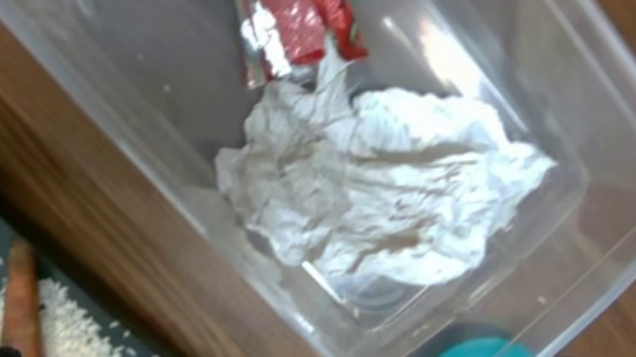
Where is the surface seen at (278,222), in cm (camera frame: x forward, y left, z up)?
(28.3, 2.1, -2.3)

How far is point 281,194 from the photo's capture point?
0.29 m

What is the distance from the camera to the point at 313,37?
0.28m

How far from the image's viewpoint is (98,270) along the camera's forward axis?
12.26 inches

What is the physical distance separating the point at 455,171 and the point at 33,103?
242mm

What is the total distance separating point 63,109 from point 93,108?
11.1cm

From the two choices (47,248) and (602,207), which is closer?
(47,248)

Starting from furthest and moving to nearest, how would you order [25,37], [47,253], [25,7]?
[47,253], [25,7], [25,37]

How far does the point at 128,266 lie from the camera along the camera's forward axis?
1.030 ft

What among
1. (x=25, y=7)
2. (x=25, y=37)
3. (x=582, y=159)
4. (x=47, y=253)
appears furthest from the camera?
(x=582, y=159)

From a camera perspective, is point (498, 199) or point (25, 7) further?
point (498, 199)

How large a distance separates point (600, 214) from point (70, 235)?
330mm

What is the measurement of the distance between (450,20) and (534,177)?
108 mm

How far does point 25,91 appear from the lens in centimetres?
29.3

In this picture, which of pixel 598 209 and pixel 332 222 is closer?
pixel 332 222

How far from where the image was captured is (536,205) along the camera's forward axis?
34.7 cm

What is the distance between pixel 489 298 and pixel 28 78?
1.010 ft

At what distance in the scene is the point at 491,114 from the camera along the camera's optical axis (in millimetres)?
328

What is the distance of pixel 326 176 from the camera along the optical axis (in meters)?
0.29

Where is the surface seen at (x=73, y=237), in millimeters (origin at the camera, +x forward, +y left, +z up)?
(307, 144, -34)

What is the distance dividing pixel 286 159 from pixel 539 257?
0.18m

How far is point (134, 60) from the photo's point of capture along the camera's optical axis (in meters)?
0.30

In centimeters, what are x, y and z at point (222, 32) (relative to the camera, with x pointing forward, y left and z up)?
(30.4, 5.5, 8.3)
